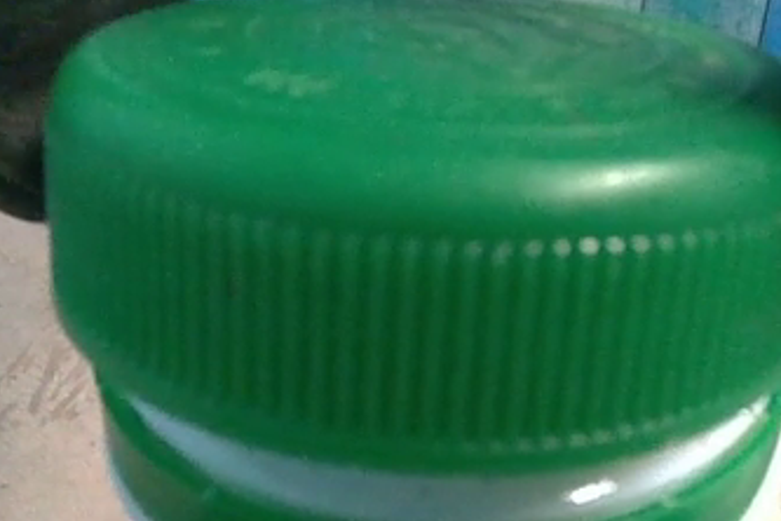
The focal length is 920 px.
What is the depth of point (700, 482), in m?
0.06
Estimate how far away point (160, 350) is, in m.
0.05
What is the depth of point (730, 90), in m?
0.06
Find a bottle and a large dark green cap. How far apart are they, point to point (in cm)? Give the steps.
Bottle: pixel (437, 278), depth ≈ 4.4 cm
Large dark green cap: pixel (446, 231), depth ≈ 4.4 cm
Gap across the image ≈ 0.2 cm
Depth gap = 4.4 - 4.4 = 0.0 cm
Distance = √(gap across the image² + depth gap²) = √(0.2² + 0.0²) = 0.2 cm
